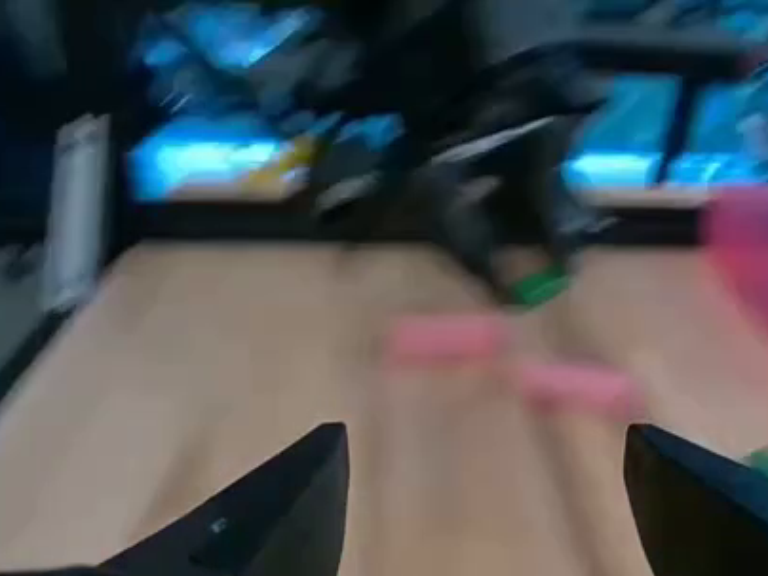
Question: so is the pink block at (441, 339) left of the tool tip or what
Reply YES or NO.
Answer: YES

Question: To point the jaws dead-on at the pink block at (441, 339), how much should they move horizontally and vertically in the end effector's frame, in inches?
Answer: Move the gripper 0.5 in to the left and 4.0 in down.

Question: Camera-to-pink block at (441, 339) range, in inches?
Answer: It's roughly 17.8 in from the lens.

